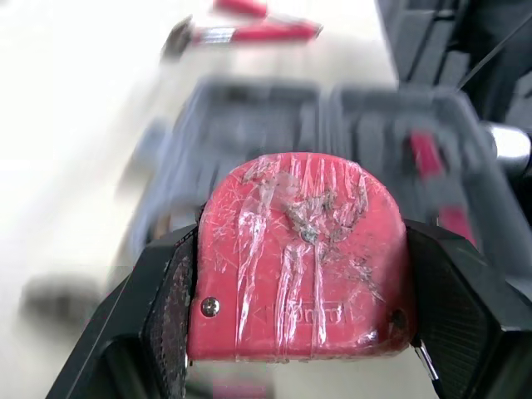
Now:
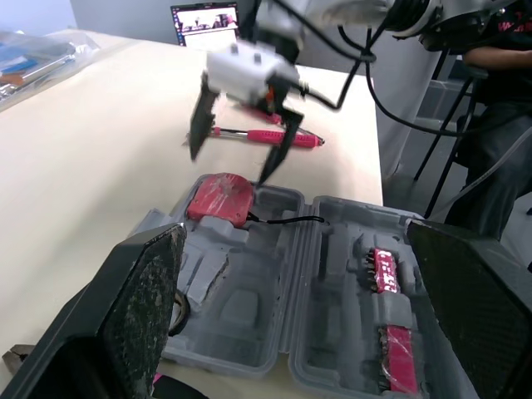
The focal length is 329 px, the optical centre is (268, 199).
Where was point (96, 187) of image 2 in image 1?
[76, 116]
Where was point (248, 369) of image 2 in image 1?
hidden
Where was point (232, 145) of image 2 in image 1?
[219, 48]
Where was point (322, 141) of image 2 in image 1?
[321, 26]
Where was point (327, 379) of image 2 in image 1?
hidden
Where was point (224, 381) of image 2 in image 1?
hidden
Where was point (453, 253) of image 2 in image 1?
on the gripper
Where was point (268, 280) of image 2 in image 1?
hidden
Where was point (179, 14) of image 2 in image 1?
out of view
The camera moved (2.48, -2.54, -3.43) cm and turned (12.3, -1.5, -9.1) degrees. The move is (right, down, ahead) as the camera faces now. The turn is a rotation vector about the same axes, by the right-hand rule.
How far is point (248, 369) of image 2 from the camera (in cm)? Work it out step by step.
Same point in image 1: hidden, so can't triangulate
Depth by eye ≈ 21.2 cm
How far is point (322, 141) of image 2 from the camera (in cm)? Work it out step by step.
Same point in image 1: (321, 26)
Lens distortion: small
Without the rotation = (321, 26) rotated by (-12.3, 1.5, 9.1) degrees = (345, 117)
Parallax in y = 117 - 141 = -24 px
Pixels from centre = 117 - 199 = -82 px
Depth = (focal length × move down - pixels from centre × move ahead) / parallax = (329 × (-2.54) - (-82) × (-3.43)) / (-24) = (-835.66 - 281.26) / (-24) = -1116.92 / (-24) = 46.5 cm
